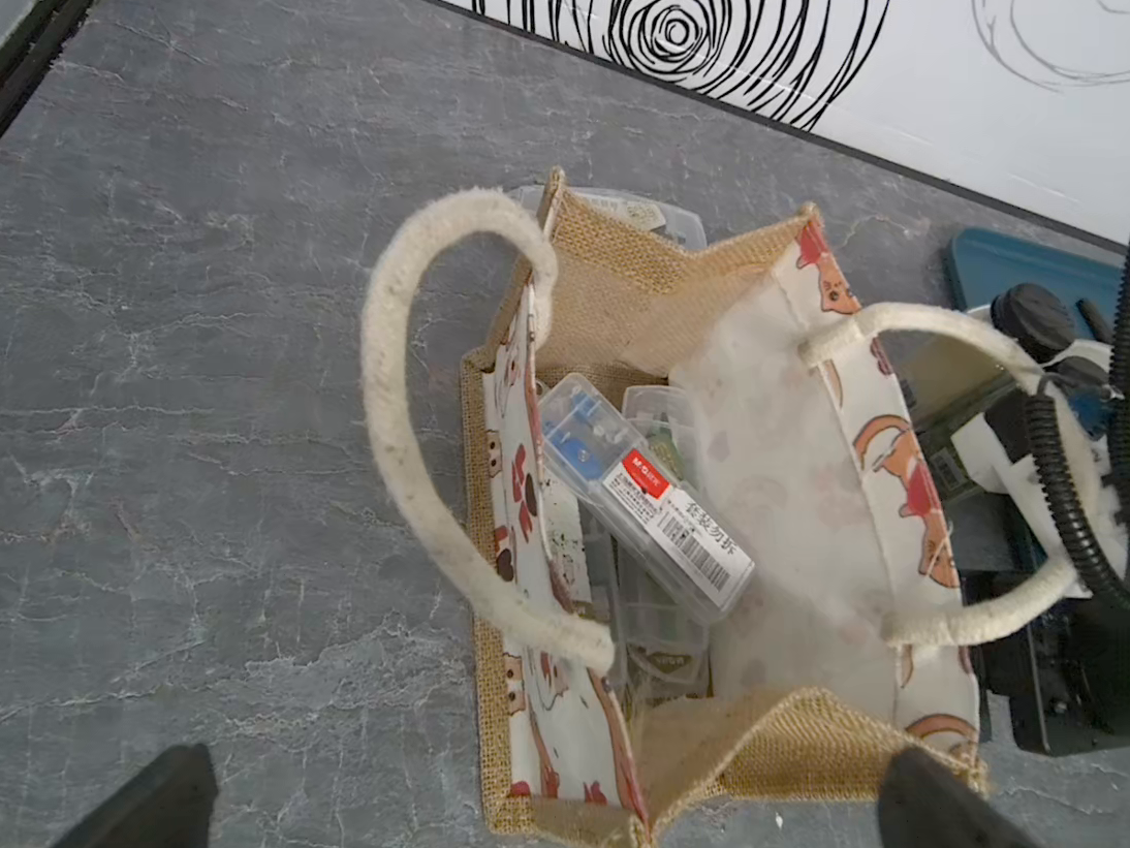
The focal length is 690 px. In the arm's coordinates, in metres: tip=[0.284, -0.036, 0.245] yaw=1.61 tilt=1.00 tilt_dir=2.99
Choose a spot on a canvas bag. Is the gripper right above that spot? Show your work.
Canvas bag: at (590, 777)
Where the gripper would land: (393, 779)
Offset right in the picture: about 0.052 m
Offset up in the picture: about 0.000 m
Picture right, in the arm's axes = (cos(yaw), sin(yaw)) = (cos(1.61), sin(1.61)) = (-0.039, 0.999)
Picture up, in the arm's axes = (-sin(yaw), cos(yaw)) = (-0.999, -0.039)
Move = offset right * picture right + offset up * picture up = 0.052 * (-0.039, 0.999) + 0.000 * (-0.999, -0.039) = (-0.002, 0.052) m
New position = tip + move = (0.284, -0.036) + (-0.002, 0.052) = (0.282, 0.016) m
Distance to move = sqrt((-0.002)^2 + 0.052^2) = 0.052 m
Lined up (within 0.02 m)? 0.052 >= 0.02, so no
